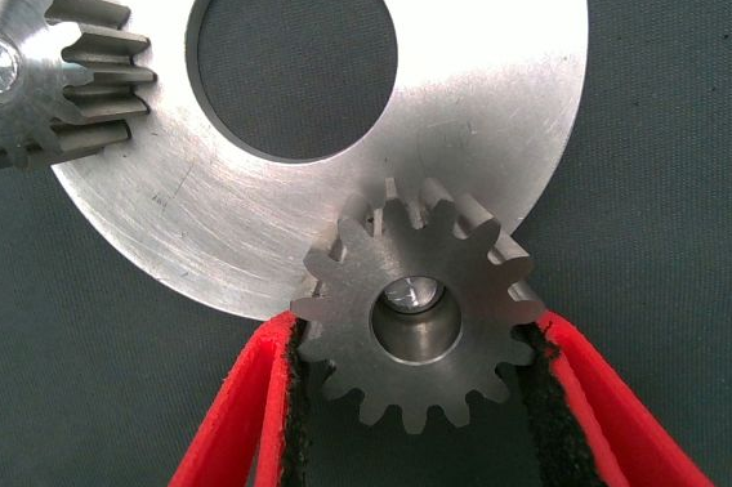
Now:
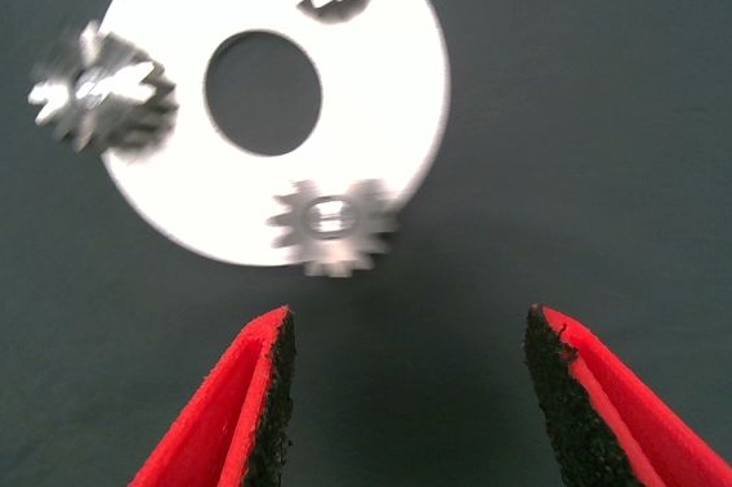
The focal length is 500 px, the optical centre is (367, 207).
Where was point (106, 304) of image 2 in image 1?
[77, 366]
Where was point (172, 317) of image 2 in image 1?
[169, 385]
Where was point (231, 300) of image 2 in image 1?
hidden
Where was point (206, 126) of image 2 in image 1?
[197, 116]
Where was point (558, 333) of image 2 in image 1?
on the gripper
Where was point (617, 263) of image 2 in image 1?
out of view
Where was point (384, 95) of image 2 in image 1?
[490, 62]
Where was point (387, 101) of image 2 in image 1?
[494, 71]
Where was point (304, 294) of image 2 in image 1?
hidden
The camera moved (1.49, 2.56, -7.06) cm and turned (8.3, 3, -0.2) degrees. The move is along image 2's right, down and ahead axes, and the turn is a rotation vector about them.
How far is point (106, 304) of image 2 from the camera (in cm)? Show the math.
Same point in image 1: (77, 366)
Lens distortion: small
With the camera's turn undone = (77, 366) rotated by (-8.3, -3, 0.2) degrees = (21, 456)
Parallax in y = 456 − 304 = 152 px
Pixels from centre = 456 − 207 = 249 px
Depth = (focal length × move down − pixels from centre × move ahead) / parallax = (500 × 2.56 − 249 × (-7.06)) / 152 = (1280 − (-1757.94)) / 152 = 3037.94 / 152 = 20.0 cm
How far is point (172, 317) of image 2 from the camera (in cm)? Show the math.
Same point in image 1: (169, 385)
Lens distortion: small
With the camera's turn undone = (169, 385) rotated by (-8.3, -3, 0.2) degrees = (123, 476)
Parallax in y = 476 − 317 = 159 px
Pixels from centre = 476 − 207 = 269 px
Depth = (focal length × move down − pixels from centre × move ahead) / parallax = (500 × 2.56 − 269 × (-7.06)) / 159 = (1280 − (-1899.14)) / 159 = 3179.14 / 159 = 20.0 cm
